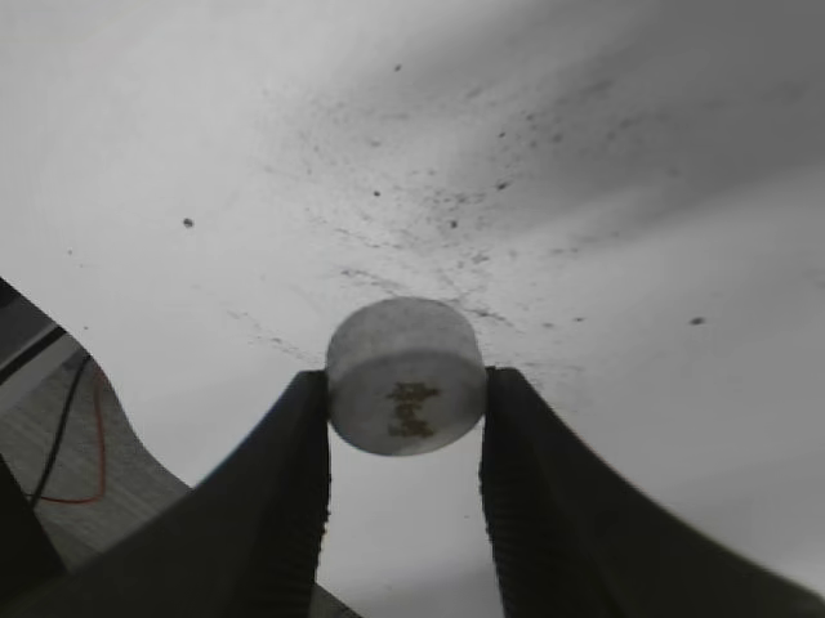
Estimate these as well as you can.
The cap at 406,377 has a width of 2.9 cm.
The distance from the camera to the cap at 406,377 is 11.3 cm.
